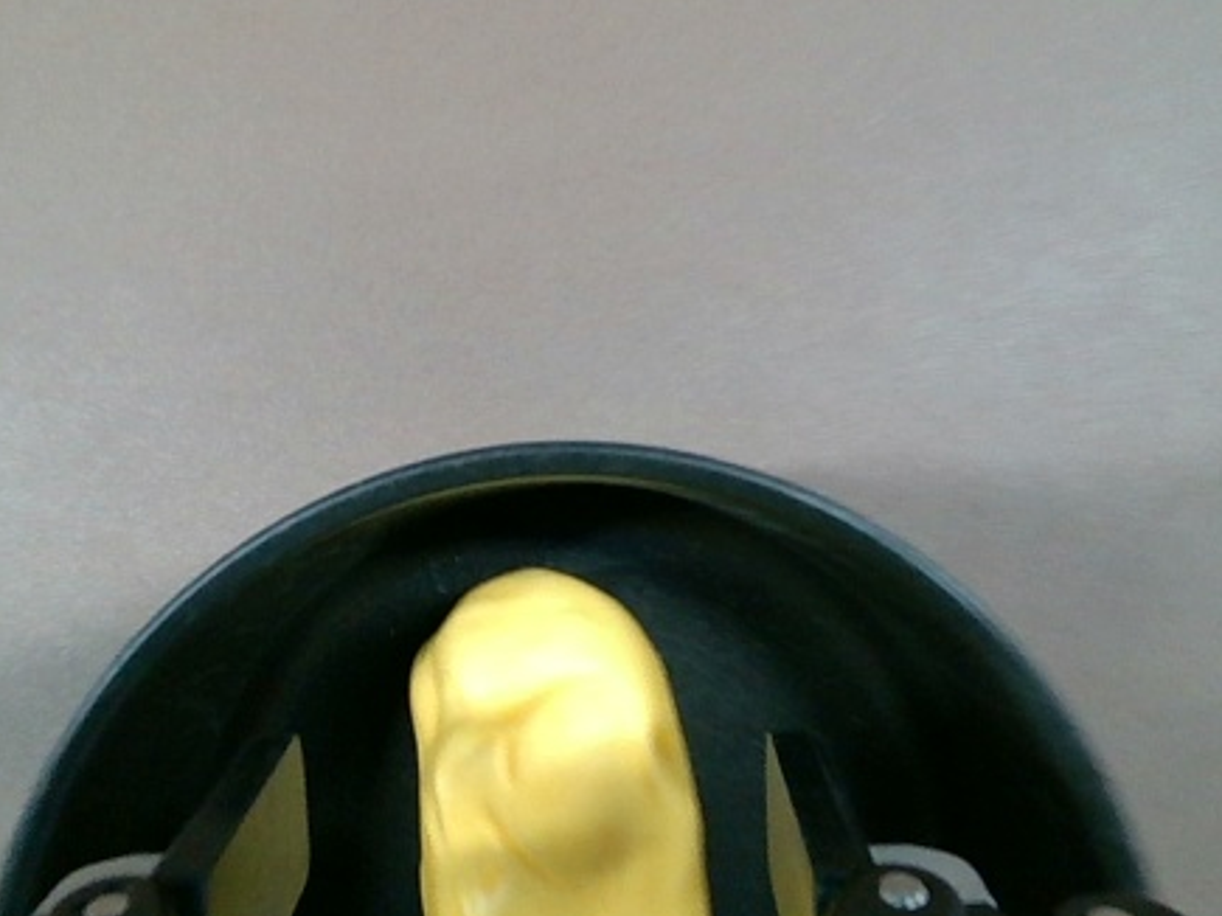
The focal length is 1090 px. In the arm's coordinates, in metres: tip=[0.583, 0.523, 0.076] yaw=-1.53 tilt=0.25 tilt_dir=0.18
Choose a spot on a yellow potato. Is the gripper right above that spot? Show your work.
Yellow potato: pixel (563, 835)
Spot straight below the gripper: (546, 740)
Gap right in the image ≈ 0.002 m
Gap up in the image ≈ -0.016 m
Image right, in the arm's axes = (cos(yaw), sin(yaw)) = (cos(-1.53), sin(-1.53)) = (0.041, -0.999)
Image up, in the arm's axes = (-sin(yaw), cos(yaw)) = (0.999, 0.041)
Move = gap right · image right + gap up · image up = 0.002 · (0.041, -0.999) + (-0.016) · (0.999, 0.041) = (-0.016, -0.003) m
Target = tip + move = (0.583, 0.523) + (-0.016, -0.003) = (0.567, 0.520) m
Length of the move = √((-0.016)² + (-0.003)²) = 0.016 m
Lined up (within 0.02 m)? 0.016 < 0.02, so yes
